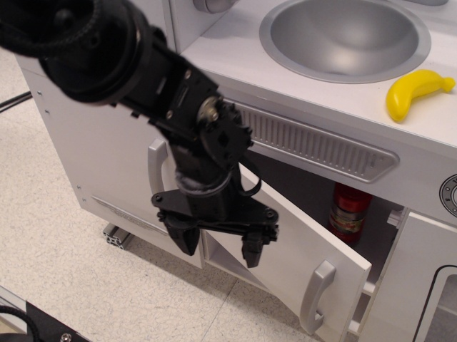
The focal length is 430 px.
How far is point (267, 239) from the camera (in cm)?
34.3
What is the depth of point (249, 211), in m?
0.330
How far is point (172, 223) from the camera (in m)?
0.350
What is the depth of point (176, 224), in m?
0.352
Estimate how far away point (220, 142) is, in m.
0.279
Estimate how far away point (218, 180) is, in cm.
29.5
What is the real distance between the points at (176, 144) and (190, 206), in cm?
6.5
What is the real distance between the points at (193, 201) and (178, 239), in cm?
6.2
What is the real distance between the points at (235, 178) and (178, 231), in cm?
6.4
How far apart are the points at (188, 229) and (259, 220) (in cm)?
7.3
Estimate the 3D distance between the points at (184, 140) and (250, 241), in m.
0.104
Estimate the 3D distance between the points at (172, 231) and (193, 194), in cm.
7.4
